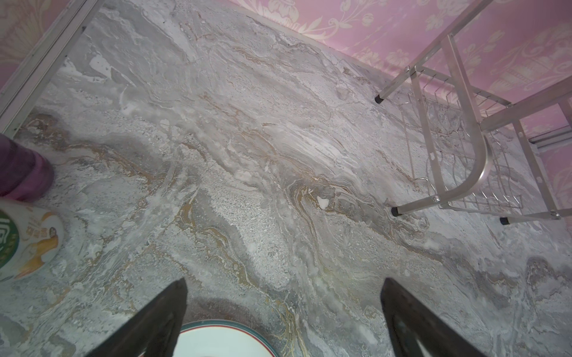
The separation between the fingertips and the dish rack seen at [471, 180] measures 28.2 centimeters.
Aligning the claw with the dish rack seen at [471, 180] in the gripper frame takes 23.4 centimeters to the right and 2.9 centimeters down.
